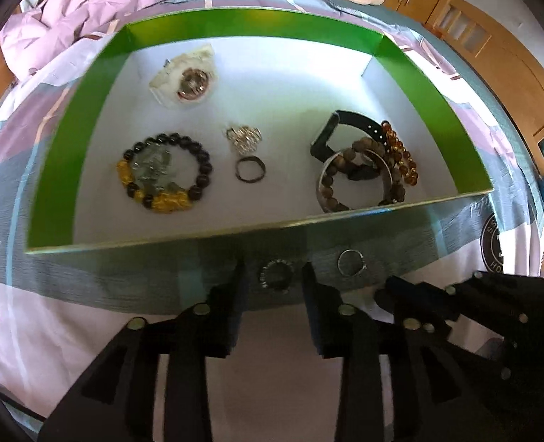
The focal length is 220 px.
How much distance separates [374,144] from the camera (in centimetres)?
13.1

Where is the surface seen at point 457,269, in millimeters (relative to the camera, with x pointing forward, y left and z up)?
(154, -183, -49)

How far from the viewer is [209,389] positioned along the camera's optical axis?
100 mm

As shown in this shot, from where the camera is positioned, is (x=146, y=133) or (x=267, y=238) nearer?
(x=267, y=238)

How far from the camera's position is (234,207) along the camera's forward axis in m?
0.139

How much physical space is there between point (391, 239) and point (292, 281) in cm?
8.6

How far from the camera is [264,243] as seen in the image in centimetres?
8.1

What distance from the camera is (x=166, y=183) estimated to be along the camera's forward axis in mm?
132

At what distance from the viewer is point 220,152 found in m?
0.152

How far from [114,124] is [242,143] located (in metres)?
0.109

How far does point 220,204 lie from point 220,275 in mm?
45

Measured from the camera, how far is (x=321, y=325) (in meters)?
0.075

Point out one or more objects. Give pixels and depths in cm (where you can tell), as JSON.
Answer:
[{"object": "white watch", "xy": [186, 78], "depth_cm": 13.7}, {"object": "green box", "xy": [56, 186]}, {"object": "black-and-yellow bead bracelet", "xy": [164, 172]}, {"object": "plain silver ring", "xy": [351, 263]}, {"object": "bedspread", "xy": [70, 343]}, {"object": "dark ring", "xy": [250, 169]}]

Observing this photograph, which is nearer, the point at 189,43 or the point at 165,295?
the point at 165,295

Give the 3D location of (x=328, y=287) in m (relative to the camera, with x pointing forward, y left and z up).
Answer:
(0.099, -0.027, -0.032)

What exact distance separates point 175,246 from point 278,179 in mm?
102

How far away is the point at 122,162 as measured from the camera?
127 mm

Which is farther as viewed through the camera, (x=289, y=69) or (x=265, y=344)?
(x=289, y=69)
